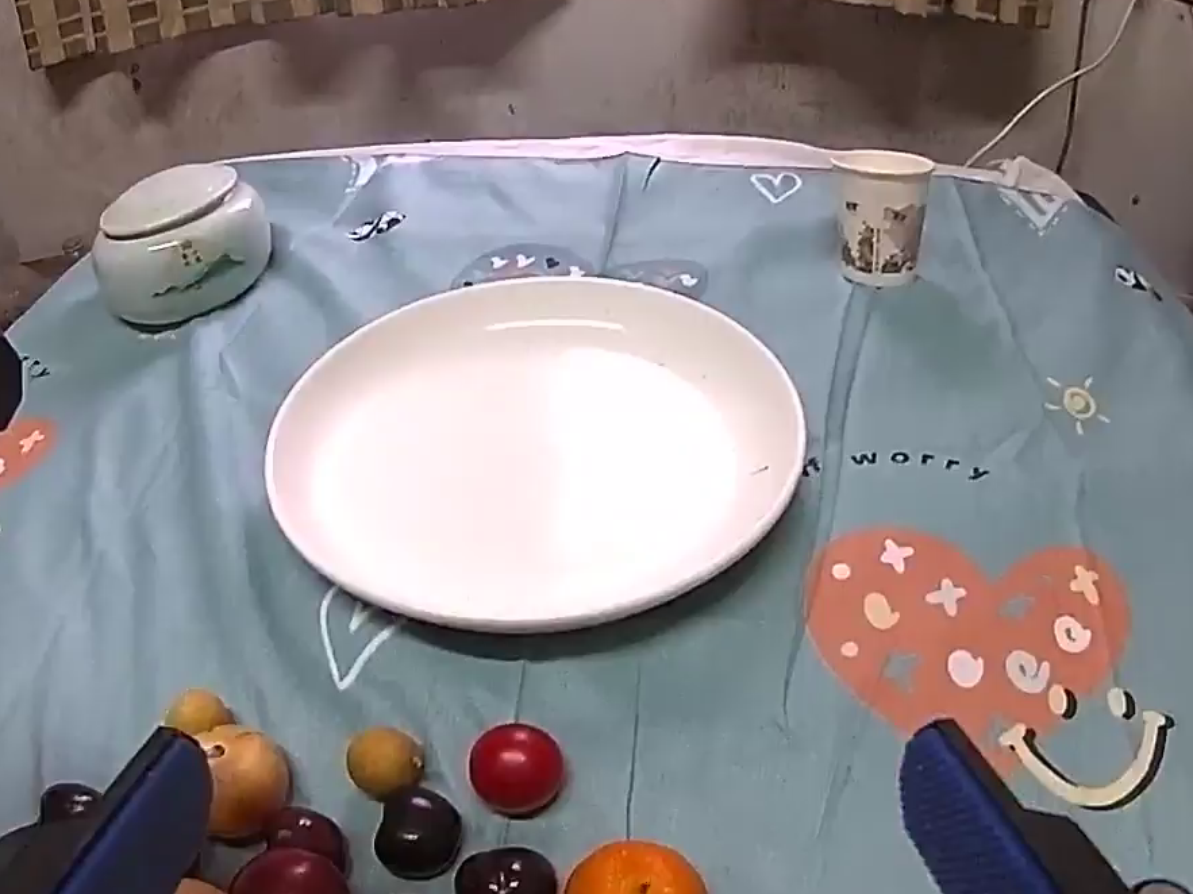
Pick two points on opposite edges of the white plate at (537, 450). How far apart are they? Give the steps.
Actual size ≈ 24.8 cm
Opposite edges: (266, 454), (804, 454)
Apparent size = 804 - 266 = 538 px
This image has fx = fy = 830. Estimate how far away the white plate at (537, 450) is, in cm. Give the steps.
Depth = focal length × actual size / apparent size = 830 × 24.8 / 538 = 38.3 cm
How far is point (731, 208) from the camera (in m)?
0.591
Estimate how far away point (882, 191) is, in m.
0.468
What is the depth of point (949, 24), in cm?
92.7
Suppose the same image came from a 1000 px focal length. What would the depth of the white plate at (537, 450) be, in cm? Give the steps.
Depth = focal length × actual size / apparent size = 1000 × 24.8 / 538 = 46.1 cm
